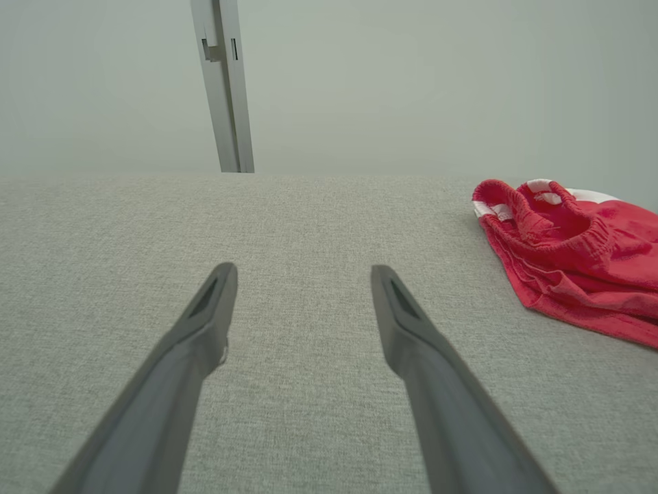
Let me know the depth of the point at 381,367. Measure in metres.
About 0.202 metres.

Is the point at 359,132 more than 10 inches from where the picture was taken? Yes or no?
Yes.

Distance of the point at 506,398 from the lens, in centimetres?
Roughly 19.2 centimetres.

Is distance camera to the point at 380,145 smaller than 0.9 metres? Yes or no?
Yes.

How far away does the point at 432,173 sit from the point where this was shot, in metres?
Its depth is about 0.745 metres.

